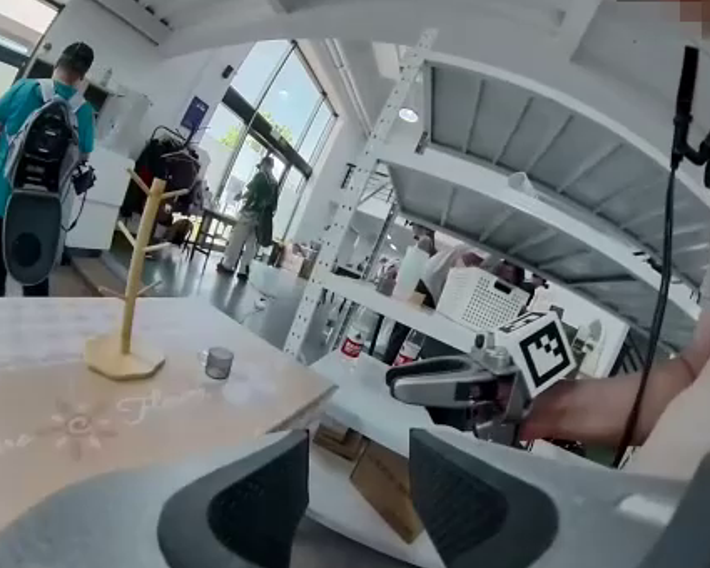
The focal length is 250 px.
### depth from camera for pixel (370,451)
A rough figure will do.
36 in.

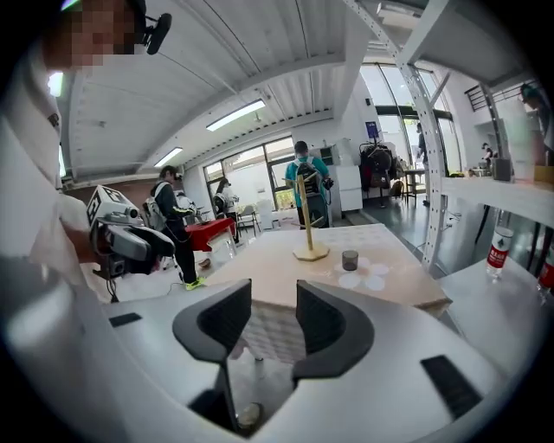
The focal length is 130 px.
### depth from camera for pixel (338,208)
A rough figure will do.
117 in.

